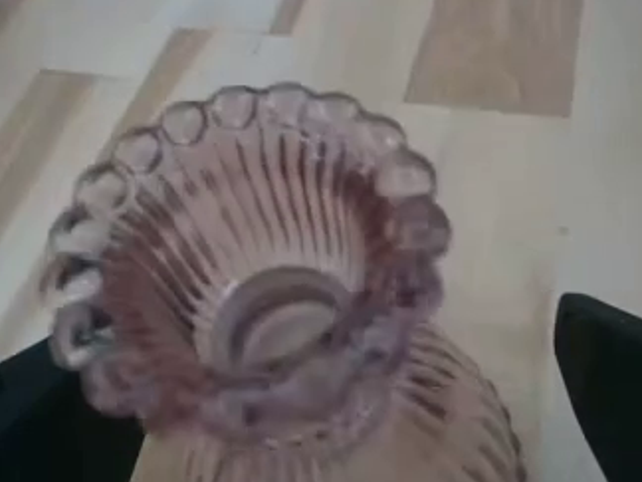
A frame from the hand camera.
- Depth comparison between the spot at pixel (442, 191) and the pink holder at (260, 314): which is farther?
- The spot at pixel (442, 191) is the more distant one.
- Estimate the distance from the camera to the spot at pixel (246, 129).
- 2.7 in.
